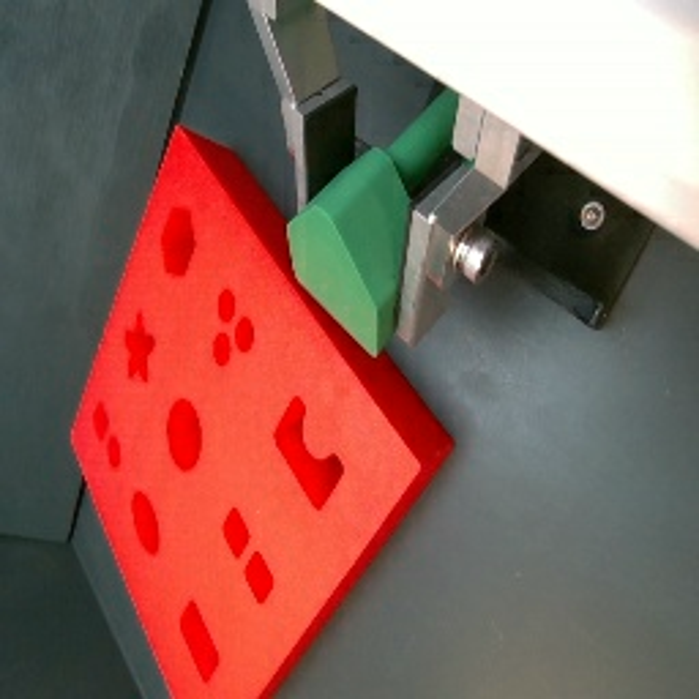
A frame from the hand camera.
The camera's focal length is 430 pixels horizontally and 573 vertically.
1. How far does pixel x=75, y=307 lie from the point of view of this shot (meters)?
about 0.39 meters
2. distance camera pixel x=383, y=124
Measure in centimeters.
about 25 centimeters
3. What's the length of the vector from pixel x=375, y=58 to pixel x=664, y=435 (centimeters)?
about 21 centimeters
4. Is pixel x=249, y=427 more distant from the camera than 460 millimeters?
no
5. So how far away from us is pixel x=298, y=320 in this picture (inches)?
about 9 inches
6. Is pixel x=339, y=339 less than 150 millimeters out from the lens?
no
